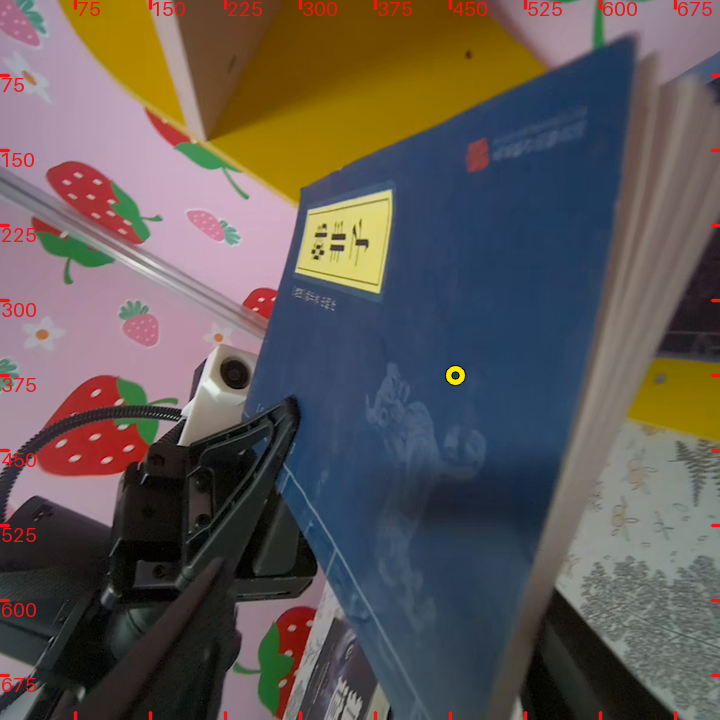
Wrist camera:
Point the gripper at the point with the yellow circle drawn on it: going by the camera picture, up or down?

Go up.

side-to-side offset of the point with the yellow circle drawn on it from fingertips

About 0.9 inches right, I think.

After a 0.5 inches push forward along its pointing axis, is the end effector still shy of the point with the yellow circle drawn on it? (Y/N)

Y.

